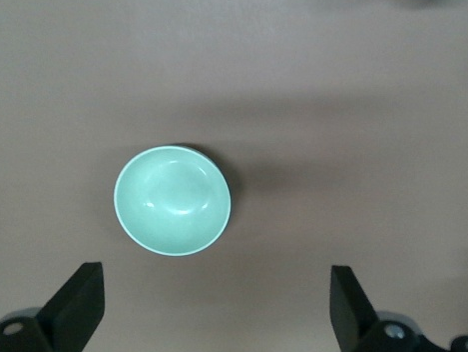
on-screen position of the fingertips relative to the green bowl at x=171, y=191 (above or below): Below.
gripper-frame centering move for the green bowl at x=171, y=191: Left: 8.1 centimeters; down: 5.3 centimeters.
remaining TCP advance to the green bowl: 32.5 centimeters.
